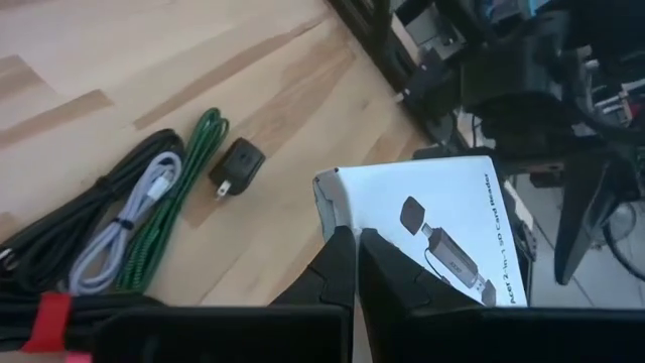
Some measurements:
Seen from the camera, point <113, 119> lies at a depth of 25.9 cm.
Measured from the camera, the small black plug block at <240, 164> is 28.3 cm away.
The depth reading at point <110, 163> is 24.8 cm.
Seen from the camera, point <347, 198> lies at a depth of 11.4 cm.
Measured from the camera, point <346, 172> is 11.7 cm away.
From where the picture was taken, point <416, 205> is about 13.5 cm away.
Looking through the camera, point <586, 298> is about 317.4 cm away.
